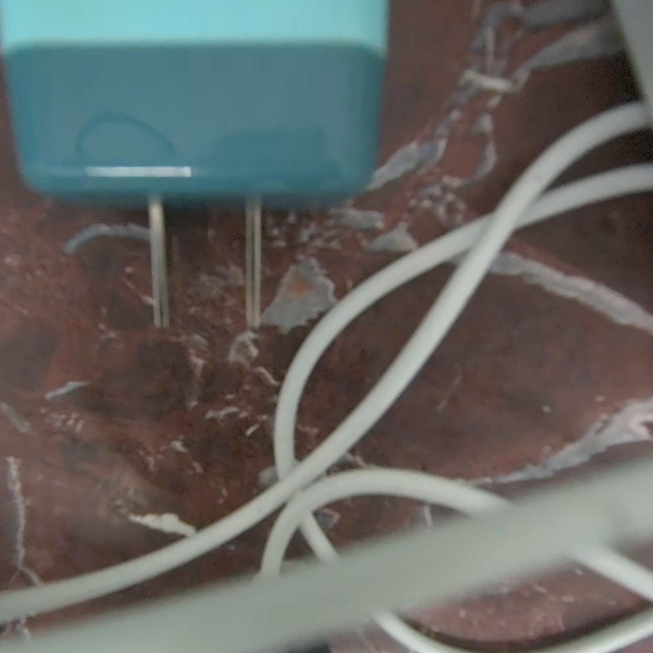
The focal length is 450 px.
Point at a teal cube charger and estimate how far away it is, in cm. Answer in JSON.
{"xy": [183, 95], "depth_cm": 4.6}
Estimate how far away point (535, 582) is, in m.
0.09
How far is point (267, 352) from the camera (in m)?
0.08
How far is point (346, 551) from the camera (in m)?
0.09
